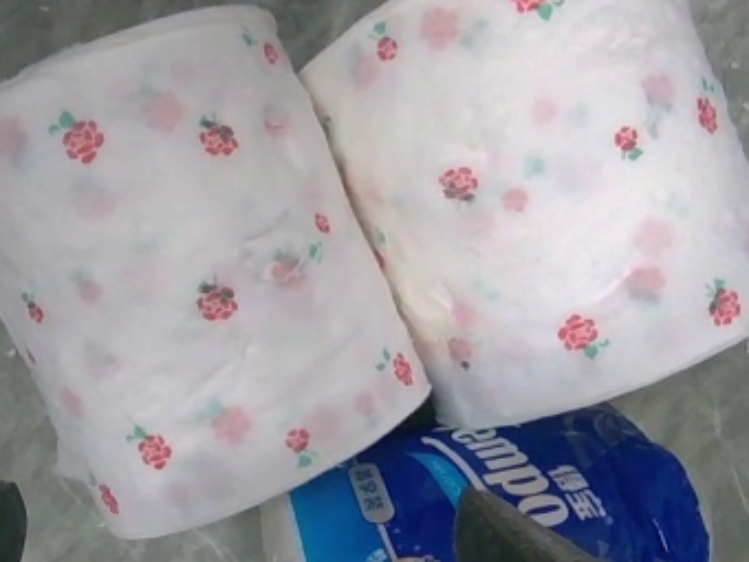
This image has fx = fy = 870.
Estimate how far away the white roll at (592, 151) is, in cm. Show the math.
Real size: about 9.6 cm
Endpoints: (373, 240), (722, 100)
Size in the image = sqrt((722 - 373)^2 + (240 - 100)^2) = 376 px
Depth = focal length * real size / size in the image = 870 * 9.6 / 376 = 22.2 cm
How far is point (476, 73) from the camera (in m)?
0.21
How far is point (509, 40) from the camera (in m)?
0.20
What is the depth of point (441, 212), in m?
0.22
